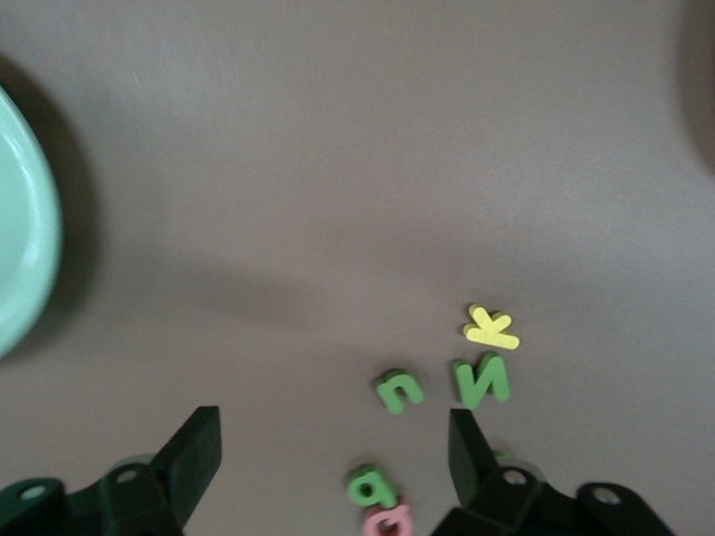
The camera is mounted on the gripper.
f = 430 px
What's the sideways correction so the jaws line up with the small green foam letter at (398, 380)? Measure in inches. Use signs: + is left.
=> -1.3
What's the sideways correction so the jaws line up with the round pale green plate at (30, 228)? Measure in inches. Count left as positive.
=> +6.8
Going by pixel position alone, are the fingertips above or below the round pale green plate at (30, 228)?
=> below
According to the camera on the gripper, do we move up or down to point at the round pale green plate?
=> up
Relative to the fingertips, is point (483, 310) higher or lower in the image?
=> higher
